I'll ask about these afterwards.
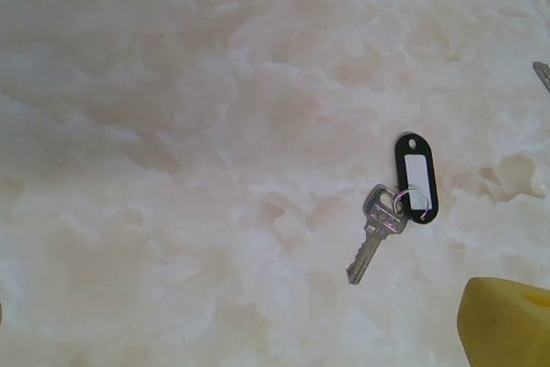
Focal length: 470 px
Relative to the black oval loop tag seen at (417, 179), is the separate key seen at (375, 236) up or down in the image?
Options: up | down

down

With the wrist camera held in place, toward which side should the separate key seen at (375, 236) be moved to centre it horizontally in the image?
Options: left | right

left

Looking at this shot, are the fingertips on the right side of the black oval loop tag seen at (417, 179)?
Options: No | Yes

No

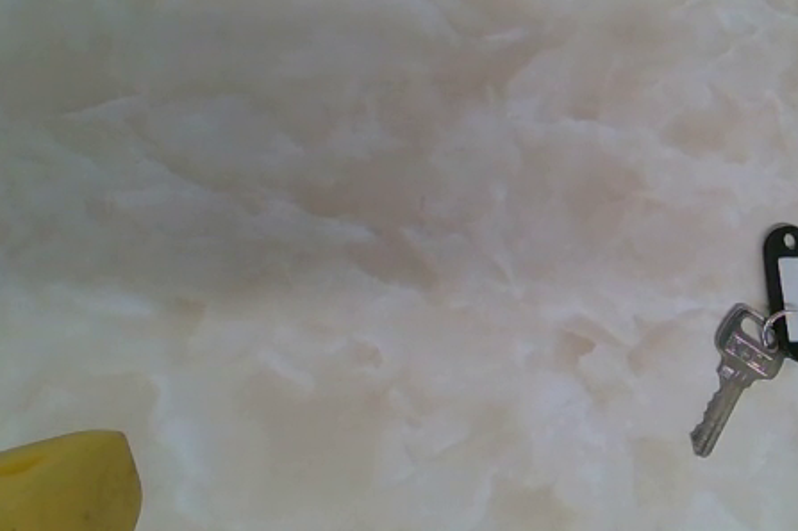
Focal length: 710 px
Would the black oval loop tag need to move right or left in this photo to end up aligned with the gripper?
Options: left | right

left

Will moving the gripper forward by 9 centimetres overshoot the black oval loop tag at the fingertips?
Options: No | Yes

No

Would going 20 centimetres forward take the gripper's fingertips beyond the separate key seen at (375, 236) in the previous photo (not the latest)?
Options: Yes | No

Yes

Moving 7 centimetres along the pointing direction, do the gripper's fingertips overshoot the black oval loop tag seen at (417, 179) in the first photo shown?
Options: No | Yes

No

